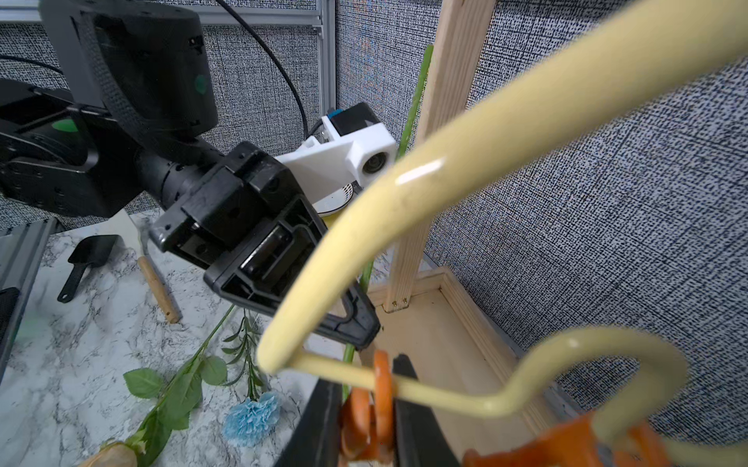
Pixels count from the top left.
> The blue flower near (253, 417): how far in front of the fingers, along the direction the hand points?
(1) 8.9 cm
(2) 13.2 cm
2
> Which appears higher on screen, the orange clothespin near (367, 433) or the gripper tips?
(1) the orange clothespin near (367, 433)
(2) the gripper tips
2
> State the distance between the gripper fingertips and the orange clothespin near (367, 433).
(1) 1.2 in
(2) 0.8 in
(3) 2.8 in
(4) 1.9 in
2
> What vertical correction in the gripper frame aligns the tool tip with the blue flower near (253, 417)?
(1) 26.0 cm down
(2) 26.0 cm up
1
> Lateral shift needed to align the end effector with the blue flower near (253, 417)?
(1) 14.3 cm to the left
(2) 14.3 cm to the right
1
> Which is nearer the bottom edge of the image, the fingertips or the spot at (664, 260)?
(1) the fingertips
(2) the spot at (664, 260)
1
